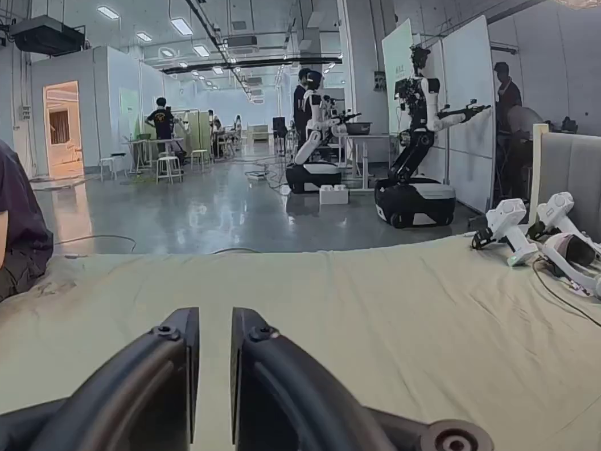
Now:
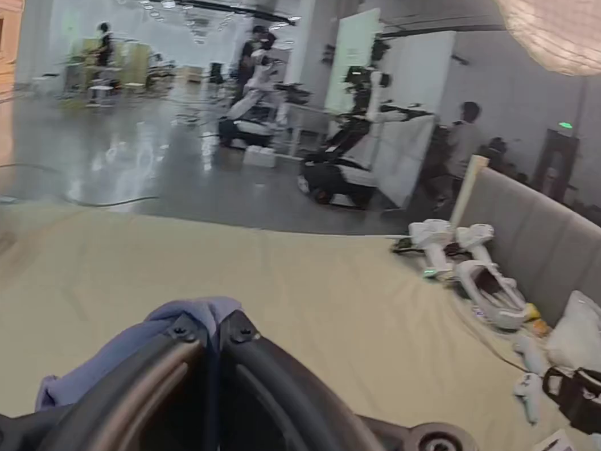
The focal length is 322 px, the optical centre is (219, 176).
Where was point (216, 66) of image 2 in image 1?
[279, 121]
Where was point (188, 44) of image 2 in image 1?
[247, 105]
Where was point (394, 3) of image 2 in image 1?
[430, 14]
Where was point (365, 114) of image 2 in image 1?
[424, 126]
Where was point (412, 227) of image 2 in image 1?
[488, 216]
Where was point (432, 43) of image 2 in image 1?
[470, 37]
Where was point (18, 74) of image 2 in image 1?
[87, 159]
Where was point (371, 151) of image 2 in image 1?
[444, 164]
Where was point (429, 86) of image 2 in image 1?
[481, 82]
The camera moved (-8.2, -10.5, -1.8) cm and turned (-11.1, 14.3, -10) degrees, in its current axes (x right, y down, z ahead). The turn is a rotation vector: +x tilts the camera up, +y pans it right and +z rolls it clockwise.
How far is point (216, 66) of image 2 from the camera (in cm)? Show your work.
Match in image 1: (279, 121)
Lens distortion: small
With the camera's turn undone = (279, 121) rotated by (11.1, -14.3, 10) degrees = (214, 60)
Parallax in y = 60 - 66 = -6 px, too small to triangulate
Depth: about 630.3 cm
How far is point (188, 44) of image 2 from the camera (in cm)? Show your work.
Match in image 1: (247, 105)
Lens distortion: too large to triangulate
Depth: about 659.0 cm
